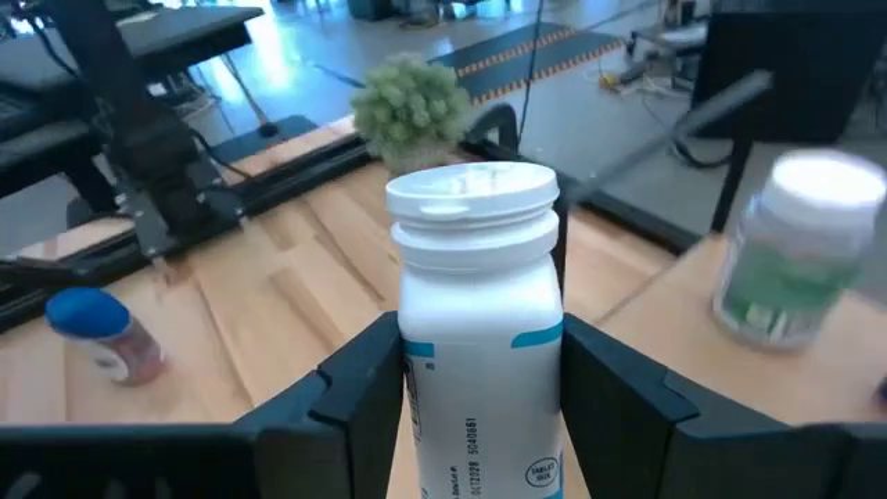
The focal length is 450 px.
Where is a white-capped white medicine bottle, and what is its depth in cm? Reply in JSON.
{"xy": [476, 219], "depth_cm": 8.7}
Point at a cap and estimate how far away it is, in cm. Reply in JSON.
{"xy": [88, 316], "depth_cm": 35.6}
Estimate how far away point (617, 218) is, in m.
0.475
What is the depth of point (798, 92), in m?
1.783
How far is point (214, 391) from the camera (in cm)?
38.9
